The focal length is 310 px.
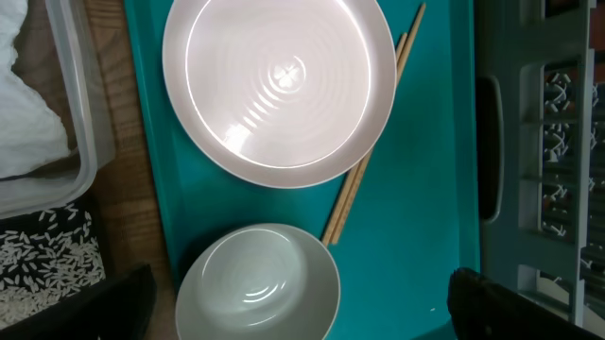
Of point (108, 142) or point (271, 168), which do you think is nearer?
point (108, 142)

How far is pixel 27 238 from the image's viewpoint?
21.0 centimetres

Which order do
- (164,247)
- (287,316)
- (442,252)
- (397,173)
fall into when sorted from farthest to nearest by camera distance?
1. (442,252)
2. (397,173)
3. (287,316)
4. (164,247)

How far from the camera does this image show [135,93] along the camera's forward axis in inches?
8.87

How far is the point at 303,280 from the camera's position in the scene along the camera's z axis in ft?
0.896

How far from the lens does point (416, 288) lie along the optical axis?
1.075 feet

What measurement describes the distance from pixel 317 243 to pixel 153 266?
130 mm

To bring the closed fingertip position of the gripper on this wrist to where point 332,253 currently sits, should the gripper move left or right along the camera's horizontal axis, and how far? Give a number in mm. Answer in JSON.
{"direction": "right", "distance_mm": 27}

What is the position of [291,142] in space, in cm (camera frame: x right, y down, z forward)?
(-1.1, -2.5, 26.2)

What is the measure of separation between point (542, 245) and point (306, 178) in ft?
0.759

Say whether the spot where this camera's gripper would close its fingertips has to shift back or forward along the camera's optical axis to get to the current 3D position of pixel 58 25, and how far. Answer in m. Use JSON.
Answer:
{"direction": "forward", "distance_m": 0.035}

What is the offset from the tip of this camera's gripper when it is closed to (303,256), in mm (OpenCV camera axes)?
(1, 41, 173)

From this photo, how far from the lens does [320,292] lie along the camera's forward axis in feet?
0.847

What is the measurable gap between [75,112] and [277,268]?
0.630 ft

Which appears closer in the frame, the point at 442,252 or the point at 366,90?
the point at 366,90

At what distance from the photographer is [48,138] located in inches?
7.95

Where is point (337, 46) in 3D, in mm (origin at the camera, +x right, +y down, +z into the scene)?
(29, -108, 266)

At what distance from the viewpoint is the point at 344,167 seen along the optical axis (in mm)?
270

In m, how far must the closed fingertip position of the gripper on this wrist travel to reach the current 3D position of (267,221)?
0.174

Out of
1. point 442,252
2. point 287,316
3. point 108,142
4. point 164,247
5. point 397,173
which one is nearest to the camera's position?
point 108,142

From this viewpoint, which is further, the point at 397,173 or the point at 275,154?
the point at 397,173

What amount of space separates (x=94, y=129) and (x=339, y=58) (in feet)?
0.648

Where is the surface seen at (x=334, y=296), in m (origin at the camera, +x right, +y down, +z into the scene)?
(0.024, 0.100, 0.246)

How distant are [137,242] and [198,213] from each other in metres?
0.050

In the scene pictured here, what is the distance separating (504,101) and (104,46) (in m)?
0.348

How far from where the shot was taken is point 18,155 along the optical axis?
198mm

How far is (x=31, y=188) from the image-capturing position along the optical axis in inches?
6.58
